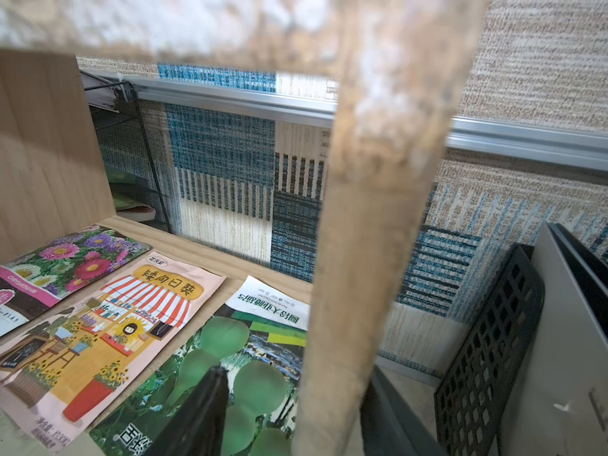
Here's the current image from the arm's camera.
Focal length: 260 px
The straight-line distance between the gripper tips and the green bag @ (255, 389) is 0.13 m.
